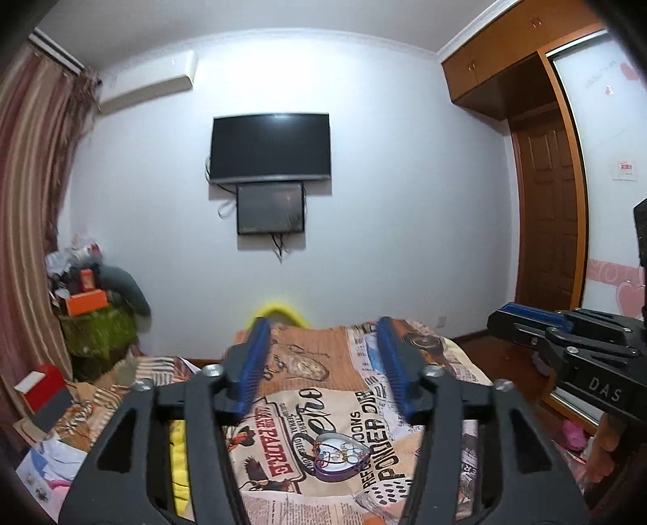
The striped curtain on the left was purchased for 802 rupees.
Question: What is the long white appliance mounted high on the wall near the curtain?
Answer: An air conditioner

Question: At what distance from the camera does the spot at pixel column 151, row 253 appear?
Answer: 1.35m or so.

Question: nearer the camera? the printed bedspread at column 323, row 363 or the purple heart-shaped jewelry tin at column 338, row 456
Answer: The purple heart-shaped jewelry tin, it seems.

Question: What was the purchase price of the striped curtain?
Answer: The striped curtain was purchased for 802 rupees.

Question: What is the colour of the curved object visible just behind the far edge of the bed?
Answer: Bright yellow

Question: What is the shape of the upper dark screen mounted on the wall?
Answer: The upper screen is rectangular.

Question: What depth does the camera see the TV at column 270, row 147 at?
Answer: The depth is 1.35m.

